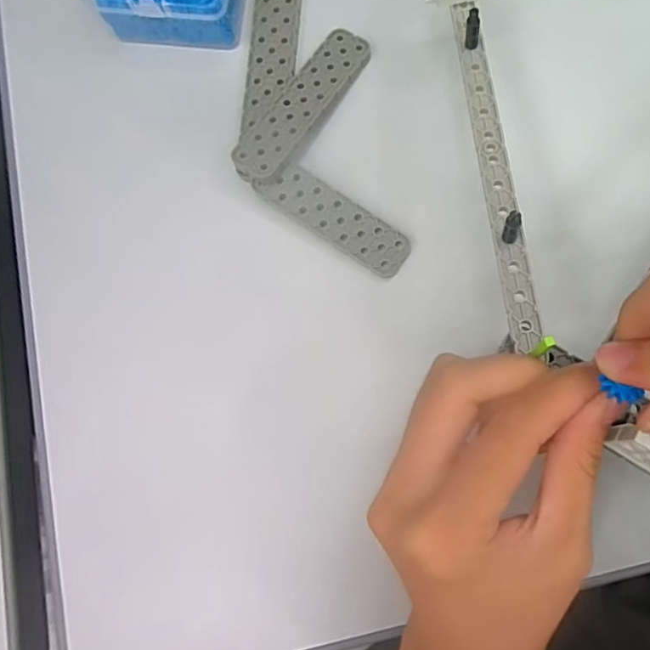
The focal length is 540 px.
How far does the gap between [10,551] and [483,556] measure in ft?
0.770

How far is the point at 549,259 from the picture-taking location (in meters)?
0.266

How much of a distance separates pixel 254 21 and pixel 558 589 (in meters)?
0.311

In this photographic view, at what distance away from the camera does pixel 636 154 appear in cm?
26.1

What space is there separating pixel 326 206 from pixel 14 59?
203 mm

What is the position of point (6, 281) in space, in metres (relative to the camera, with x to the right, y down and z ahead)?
(-0.157, -0.023, 0.308)

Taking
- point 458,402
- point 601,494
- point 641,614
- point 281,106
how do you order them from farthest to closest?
1. point 641,614
2. point 281,106
3. point 601,494
4. point 458,402

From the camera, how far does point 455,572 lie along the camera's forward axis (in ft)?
0.514

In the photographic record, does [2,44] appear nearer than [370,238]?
No

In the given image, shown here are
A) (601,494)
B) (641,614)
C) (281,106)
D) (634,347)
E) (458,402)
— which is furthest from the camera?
(641,614)

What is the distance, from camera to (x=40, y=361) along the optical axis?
0.991ft

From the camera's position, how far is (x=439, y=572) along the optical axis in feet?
0.515

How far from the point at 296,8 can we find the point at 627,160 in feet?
0.665

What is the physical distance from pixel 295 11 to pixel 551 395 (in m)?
0.258

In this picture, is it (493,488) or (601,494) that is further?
(601,494)

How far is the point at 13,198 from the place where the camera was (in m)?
0.319

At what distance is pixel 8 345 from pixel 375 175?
20.4 cm

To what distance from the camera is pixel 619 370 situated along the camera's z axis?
0.492ft

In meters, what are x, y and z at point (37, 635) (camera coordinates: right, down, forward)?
(-0.132, 0.148, 0.296)

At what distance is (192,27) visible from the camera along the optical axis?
0.299 m

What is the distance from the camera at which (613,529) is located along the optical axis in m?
0.245

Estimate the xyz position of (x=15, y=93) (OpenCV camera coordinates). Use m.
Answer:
(-0.167, -0.131, 0.332)

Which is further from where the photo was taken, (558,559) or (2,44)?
(2,44)
